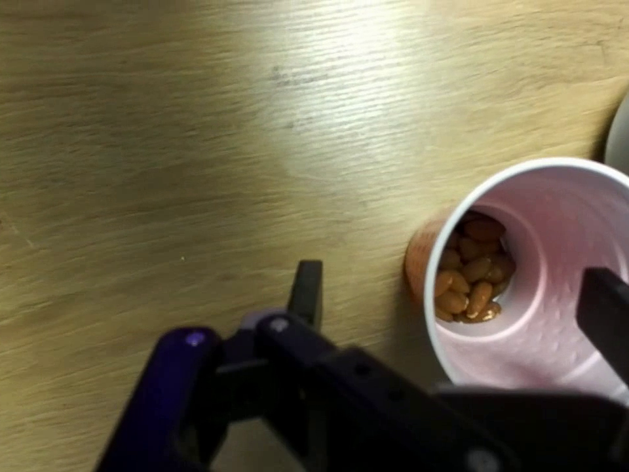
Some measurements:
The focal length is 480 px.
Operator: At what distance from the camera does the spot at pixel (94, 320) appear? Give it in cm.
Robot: The spot at pixel (94, 320) sits about 28.2 centimeters away.
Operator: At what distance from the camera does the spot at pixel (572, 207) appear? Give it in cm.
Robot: The spot at pixel (572, 207) sits about 19.7 centimeters away.
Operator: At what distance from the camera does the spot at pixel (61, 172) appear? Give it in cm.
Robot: The spot at pixel (61, 172) sits about 28.2 centimeters away.
